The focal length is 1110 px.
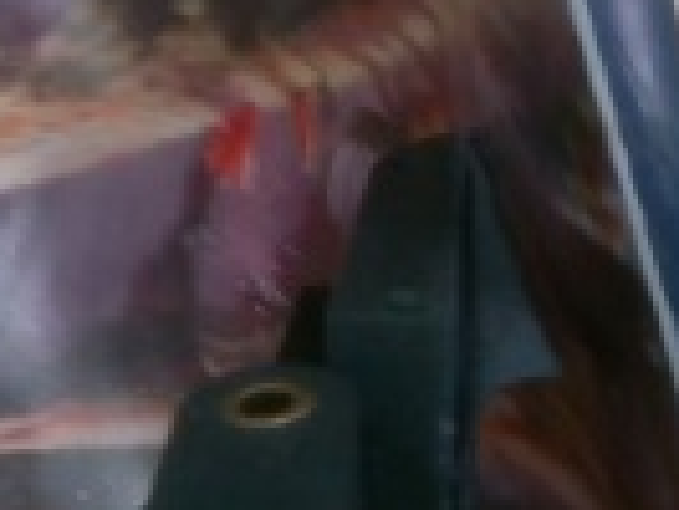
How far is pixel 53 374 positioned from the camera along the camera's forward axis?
0.147 meters

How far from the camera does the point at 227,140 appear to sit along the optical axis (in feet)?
0.550

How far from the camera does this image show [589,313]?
0.084 meters

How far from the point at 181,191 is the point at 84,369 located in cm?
3.1

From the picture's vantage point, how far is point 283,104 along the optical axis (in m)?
0.167

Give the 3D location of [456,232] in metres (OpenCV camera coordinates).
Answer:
(0.010, -0.002, 0.089)

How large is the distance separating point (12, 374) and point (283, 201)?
0.147 ft

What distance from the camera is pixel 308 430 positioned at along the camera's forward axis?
69 mm

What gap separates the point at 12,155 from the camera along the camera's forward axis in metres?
0.163

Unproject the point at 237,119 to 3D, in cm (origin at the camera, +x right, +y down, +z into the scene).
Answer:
(-1.5, -2.0, 16.8)

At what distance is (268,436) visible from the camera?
6.9 cm

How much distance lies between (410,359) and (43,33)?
0.372 ft

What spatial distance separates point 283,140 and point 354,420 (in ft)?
0.332

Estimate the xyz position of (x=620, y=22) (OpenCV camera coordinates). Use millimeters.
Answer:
(20, -16, 75)

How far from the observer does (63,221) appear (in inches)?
6.28

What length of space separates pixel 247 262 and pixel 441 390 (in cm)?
9.1

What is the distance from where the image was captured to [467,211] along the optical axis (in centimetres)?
9.5
